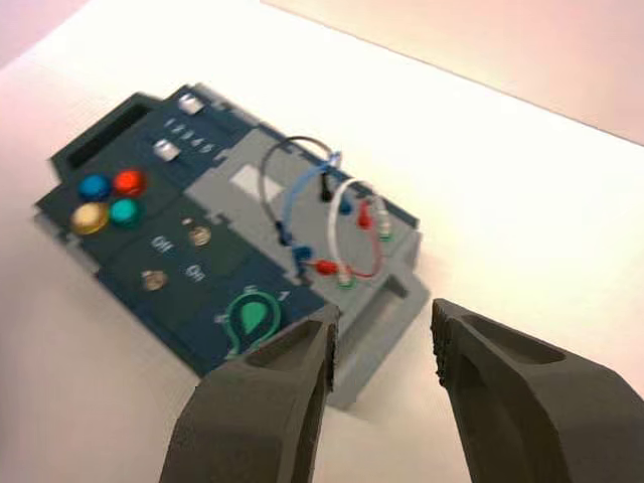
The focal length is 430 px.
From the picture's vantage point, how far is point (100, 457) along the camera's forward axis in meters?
0.410

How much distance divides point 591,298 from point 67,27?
2.693 ft

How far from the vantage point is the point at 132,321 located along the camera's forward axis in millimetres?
461

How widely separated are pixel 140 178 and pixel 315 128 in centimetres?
21.4

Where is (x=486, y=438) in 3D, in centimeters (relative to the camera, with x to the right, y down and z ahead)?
(4.1, 4.9, 10.2)

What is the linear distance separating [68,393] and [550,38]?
0.611 metres

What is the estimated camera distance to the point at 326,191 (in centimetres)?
39.3

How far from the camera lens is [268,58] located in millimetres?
604

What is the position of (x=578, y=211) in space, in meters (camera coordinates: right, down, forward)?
(0.279, -0.032, 0.441)

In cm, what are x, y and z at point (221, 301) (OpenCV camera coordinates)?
(-8.3, 5.0, 36.8)

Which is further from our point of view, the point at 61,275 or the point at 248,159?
the point at 61,275

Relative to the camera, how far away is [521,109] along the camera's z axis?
50.6 cm

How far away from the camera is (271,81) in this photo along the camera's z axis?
1.916 feet

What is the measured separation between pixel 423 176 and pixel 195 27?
1.396ft

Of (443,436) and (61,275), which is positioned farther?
(61,275)

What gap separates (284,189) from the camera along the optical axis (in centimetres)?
41.2

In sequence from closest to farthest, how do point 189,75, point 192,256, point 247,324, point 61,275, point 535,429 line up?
point 535,429 < point 247,324 < point 192,256 < point 61,275 < point 189,75

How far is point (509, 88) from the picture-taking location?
1.669 ft

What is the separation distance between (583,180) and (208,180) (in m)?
0.404

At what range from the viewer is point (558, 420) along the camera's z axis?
6.8 cm

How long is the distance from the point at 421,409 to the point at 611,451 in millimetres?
333

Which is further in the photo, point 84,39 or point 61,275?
point 84,39

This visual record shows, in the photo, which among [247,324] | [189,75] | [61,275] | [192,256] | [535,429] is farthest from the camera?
[189,75]
